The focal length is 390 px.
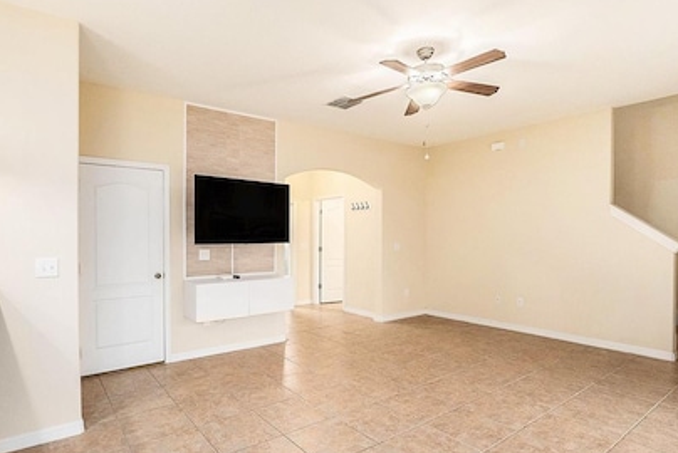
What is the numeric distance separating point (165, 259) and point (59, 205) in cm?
163

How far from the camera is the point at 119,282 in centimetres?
370

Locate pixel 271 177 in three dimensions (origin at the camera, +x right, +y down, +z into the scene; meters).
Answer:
(-0.90, -0.61, 4.89)

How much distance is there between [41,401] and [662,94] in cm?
632

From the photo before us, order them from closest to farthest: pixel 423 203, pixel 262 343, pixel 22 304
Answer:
1. pixel 22 304
2. pixel 262 343
3. pixel 423 203

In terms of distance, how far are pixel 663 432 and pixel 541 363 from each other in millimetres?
1463

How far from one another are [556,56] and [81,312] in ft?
15.8

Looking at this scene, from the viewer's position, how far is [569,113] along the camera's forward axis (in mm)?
5286

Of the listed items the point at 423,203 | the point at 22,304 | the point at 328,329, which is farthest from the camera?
the point at 423,203

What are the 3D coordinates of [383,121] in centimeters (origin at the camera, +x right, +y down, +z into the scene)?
(52, -135, 528)

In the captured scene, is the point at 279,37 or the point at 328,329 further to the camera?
the point at 328,329

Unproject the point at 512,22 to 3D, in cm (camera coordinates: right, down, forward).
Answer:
(117, -141, 297)

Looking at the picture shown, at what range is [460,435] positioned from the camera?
9.21 ft

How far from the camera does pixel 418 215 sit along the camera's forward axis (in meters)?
6.93

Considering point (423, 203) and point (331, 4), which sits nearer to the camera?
point (331, 4)

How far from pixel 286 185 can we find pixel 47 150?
264 cm

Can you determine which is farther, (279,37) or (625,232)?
(625,232)

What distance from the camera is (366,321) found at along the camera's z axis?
6.25 meters

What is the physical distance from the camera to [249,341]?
4620mm

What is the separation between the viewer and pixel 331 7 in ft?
8.67

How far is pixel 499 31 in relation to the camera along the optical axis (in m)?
3.07

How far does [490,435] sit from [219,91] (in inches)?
151

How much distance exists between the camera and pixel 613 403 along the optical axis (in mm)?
3472
